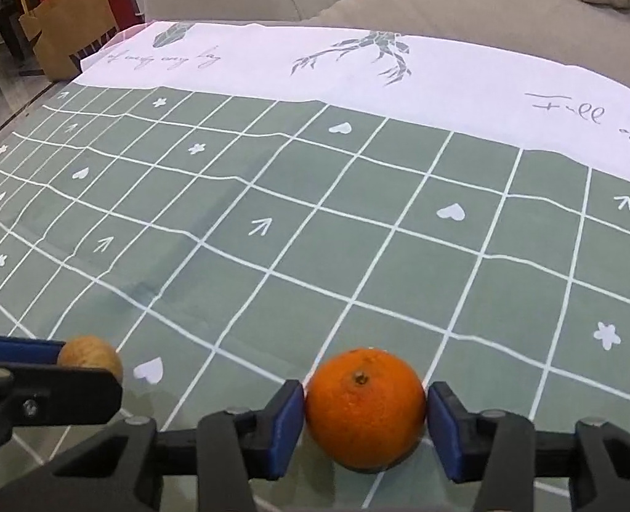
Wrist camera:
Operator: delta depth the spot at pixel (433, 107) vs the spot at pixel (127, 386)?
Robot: Approximately 4.3 inches.
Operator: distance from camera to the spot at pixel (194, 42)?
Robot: It's roughly 19.4 inches from the lens.
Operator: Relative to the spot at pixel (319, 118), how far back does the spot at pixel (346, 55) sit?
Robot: It's 2.8 inches farther away.
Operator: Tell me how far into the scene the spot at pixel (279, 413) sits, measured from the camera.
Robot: Estimated at 4.3 inches.
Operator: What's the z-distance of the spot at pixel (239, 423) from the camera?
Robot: Approximately 3.8 inches.
